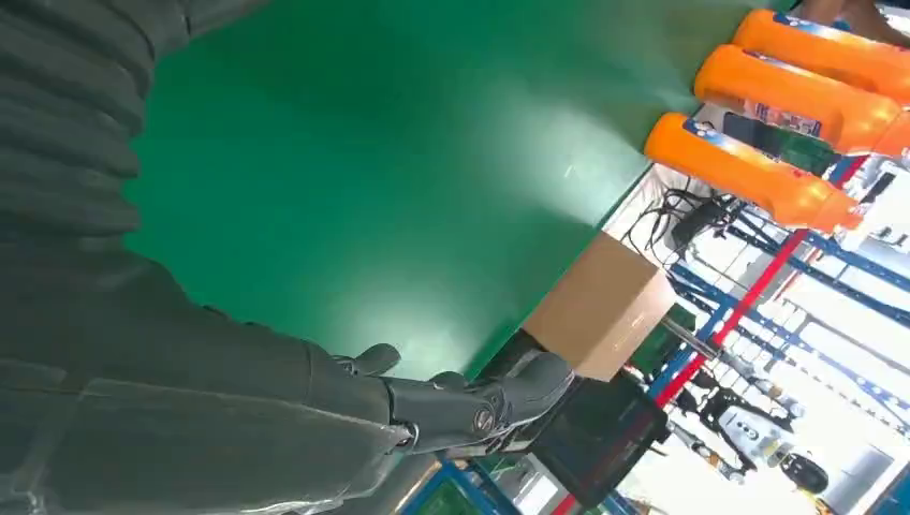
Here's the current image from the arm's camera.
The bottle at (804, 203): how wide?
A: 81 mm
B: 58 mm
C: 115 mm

B

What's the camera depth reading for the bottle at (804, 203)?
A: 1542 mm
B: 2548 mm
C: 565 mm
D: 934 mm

C

